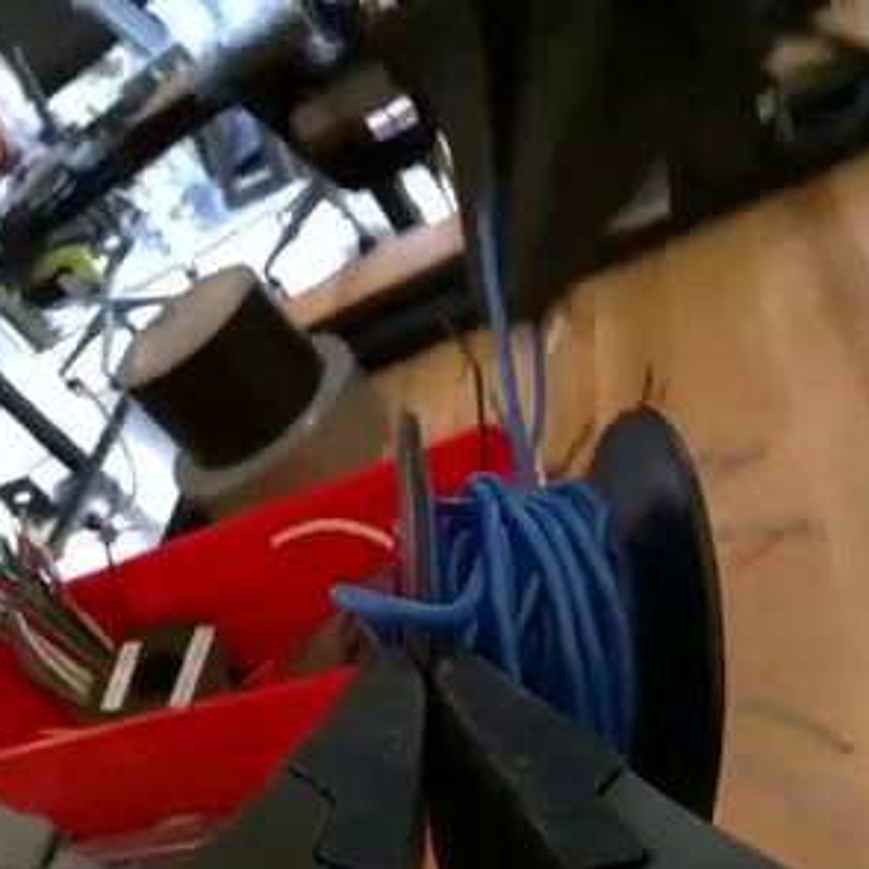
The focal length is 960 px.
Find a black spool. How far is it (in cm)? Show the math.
Position in the image: (225, 363)
Opposite edges: (163, 422), (283, 318)
Span in the image = sqrt((283 - 163)^2 + (422 - 318)^2) = 159 px
Actual span: about 9.2 cm
Distance from the camera = focal length * actual span / span in the image = 960 * 9.2 / 159 = 55.5 cm
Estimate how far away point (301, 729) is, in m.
0.338
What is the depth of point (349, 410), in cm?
56.2
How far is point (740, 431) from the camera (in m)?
0.419
